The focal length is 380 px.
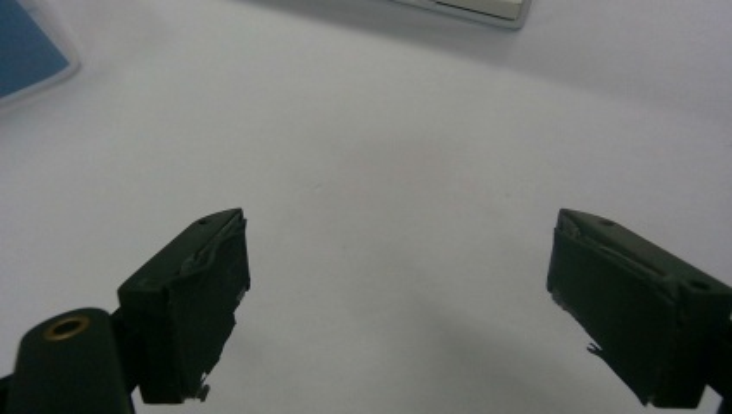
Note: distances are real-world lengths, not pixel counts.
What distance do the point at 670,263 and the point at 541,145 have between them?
12.0cm

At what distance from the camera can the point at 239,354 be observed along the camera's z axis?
129mm

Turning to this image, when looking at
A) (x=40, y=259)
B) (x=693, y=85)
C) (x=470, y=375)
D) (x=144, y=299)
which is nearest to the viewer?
(x=144, y=299)

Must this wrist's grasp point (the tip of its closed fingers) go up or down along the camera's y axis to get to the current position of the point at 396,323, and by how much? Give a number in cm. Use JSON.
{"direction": "down", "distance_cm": 3.5}

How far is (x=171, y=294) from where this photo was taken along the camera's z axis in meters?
0.06

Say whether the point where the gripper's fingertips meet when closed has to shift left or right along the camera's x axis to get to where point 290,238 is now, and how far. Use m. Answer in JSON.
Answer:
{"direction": "left", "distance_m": 0.039}

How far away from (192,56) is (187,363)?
0.665 ft

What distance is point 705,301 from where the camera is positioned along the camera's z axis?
0.190ft

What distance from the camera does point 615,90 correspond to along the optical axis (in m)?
0.20

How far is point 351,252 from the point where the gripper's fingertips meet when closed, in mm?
41

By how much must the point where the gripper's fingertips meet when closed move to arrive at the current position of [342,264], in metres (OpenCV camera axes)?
(-0.018, 0.016, 0.034)

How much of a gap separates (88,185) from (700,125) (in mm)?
290

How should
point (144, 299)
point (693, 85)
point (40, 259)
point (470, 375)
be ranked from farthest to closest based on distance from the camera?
point (693, 85) → point (40, 259) → point (470, 375) → point (144, 299)

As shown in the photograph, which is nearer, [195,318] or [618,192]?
[195,318]

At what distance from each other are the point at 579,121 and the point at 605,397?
0.12m

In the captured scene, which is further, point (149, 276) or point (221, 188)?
point (221, 188)

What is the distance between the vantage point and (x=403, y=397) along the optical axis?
0.12 m

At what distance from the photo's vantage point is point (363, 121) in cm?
18.6

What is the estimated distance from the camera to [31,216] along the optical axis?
0.526 ft

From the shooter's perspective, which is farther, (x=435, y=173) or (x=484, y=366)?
(x=435, y=173)

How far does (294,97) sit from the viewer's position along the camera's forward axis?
0.20 meters

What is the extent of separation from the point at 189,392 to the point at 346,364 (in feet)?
0.22

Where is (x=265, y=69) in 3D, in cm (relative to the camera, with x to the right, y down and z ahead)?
(-5.6, -7.7, 20.9)

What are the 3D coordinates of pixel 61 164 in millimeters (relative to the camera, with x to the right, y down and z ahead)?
(-143, -20, 176)

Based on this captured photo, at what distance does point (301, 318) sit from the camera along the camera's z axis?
135 mm

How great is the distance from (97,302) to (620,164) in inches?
8.87

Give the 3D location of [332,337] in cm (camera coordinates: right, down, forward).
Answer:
(-1.2, 4.6, 13.1)
